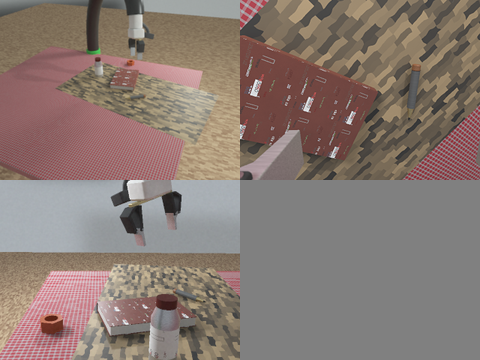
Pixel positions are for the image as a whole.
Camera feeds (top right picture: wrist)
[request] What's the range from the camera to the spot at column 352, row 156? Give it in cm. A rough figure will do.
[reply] 28 cm
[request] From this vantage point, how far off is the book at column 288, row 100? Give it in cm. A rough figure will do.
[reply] 21 cm
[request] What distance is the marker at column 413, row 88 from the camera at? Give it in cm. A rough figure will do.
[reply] 25 cm
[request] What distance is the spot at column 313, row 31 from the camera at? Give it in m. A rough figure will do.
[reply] 0.21 m
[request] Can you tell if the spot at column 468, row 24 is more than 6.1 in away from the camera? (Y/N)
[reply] Y
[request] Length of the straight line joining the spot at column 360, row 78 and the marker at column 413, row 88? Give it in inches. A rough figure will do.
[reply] 3 in
